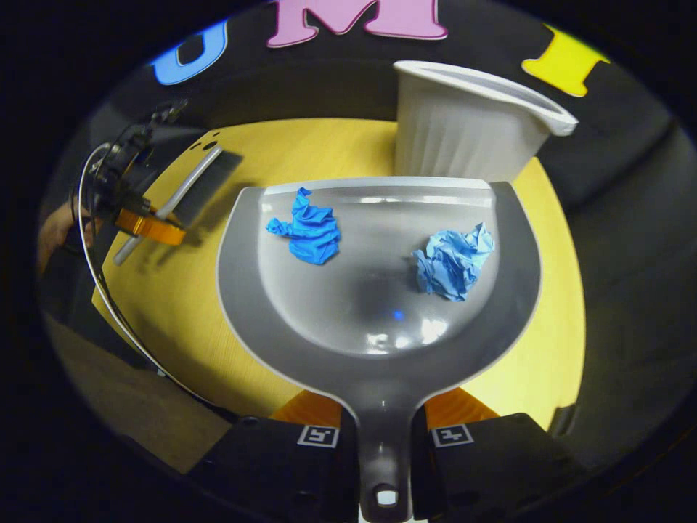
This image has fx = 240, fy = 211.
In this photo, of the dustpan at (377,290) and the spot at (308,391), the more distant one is the dustpan at (377,290).
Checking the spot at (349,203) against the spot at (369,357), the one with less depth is the spot at (369,357).
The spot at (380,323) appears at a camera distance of 143mm.
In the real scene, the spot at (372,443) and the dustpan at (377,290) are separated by 105mm, point to point.
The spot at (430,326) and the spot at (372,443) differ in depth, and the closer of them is the spot at (372,443).
